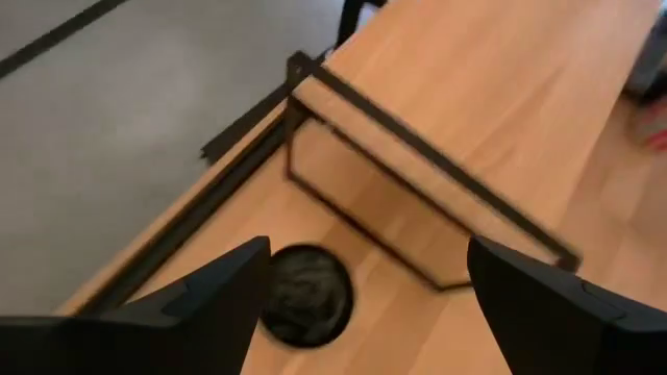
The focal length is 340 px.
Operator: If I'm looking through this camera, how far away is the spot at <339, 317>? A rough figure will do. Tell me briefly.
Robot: Somewhere near 0.32 m.
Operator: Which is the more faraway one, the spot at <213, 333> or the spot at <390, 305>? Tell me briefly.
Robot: The spot at <390, 305>, it's more distant.
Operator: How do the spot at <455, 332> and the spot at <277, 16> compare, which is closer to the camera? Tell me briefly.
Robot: The spot at <455, 332>, it seems.
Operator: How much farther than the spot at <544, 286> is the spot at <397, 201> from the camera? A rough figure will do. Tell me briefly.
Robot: The gap is 0.30 m.
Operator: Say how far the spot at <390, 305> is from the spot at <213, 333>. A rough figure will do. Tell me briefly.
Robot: Roughly 0.28 m in a straight line.
